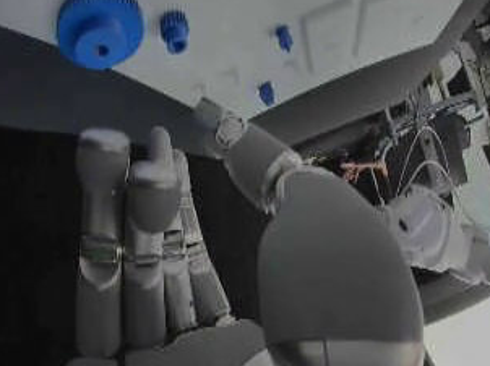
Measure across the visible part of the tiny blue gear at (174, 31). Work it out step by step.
True size ≈ 2.7 cm
Opposite edges: (174, 10), (174, 54)
Size in the image = 54 - 10 = 44 px
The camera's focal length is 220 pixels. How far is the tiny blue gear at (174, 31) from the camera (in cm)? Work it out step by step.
Distance from the camera = focal length · true size / size in the image = 220 · 2.7 / 44 = 13.5 cm
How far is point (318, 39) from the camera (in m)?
0.202
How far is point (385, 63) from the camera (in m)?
0.305
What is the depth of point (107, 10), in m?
0.100
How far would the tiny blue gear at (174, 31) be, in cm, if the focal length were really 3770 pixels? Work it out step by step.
Distance from the camera = focal length · true size / size in the image = 3770 · 2.7 / 44 = 231.3 cm
